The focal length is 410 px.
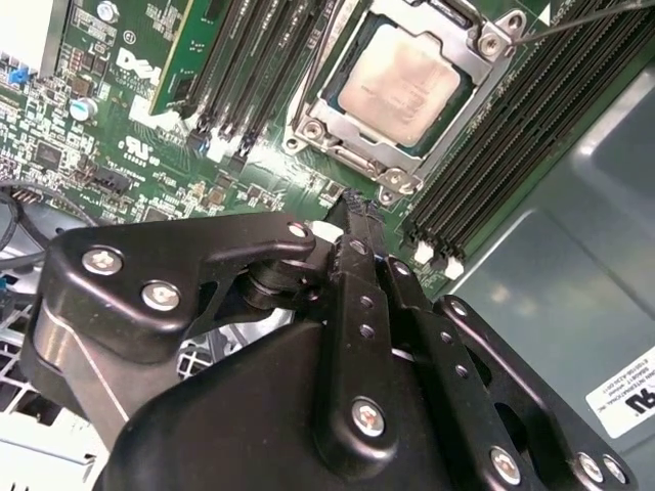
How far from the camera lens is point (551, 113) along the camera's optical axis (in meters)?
0.186

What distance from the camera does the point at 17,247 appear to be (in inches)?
8.83

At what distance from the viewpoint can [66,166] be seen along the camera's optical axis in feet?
0.666

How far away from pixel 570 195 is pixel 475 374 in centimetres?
14.0

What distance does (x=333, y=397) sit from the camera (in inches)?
2.48

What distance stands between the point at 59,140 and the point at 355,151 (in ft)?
0.473

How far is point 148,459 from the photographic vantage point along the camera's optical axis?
0.048 meters

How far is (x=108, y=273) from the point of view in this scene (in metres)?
0.067

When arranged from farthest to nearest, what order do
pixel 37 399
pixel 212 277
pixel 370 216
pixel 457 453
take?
1. pixel 37 399
2. pixel 370 216
3. pixel 212 277
4. pixel 457 453

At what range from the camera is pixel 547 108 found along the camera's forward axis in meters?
0.185

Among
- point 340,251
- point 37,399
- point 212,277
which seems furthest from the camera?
point 37,399

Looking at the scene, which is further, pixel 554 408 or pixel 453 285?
pixel 453 285

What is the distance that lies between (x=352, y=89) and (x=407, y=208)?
0.070 meters

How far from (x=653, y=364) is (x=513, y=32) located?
137 millimetres

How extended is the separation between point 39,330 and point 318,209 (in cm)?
15.7

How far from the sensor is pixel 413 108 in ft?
0.591

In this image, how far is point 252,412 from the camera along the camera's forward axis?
0.061 meters

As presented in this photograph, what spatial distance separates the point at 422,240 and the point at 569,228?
0.067 metres

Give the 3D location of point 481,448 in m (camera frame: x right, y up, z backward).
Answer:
(0.026, -0.034, -0.066)

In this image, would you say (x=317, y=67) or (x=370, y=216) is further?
(x=317, y=67)

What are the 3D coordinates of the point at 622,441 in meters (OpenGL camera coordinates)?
(0.093, -0.062, -0.125)

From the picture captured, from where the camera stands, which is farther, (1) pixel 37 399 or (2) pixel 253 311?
(1) pixel 37 399

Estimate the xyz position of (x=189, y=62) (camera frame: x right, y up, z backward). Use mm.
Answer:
(-54, 71, -159)
